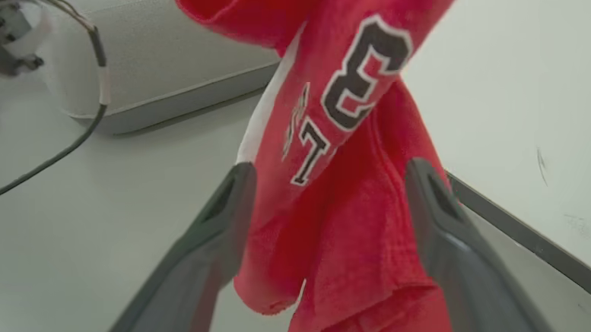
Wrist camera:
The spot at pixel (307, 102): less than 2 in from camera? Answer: No.
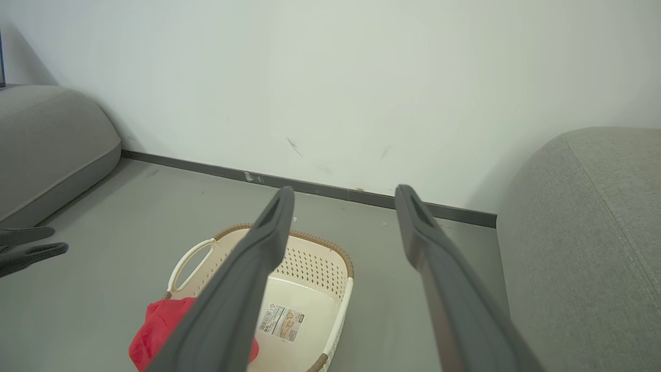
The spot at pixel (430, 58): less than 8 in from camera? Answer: No.
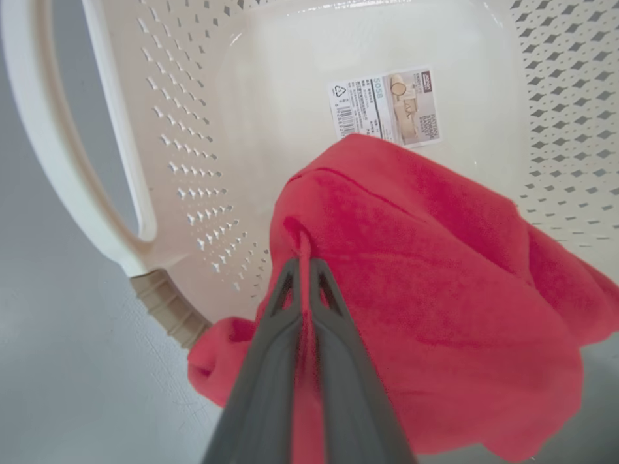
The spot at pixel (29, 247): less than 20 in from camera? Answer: Yes.
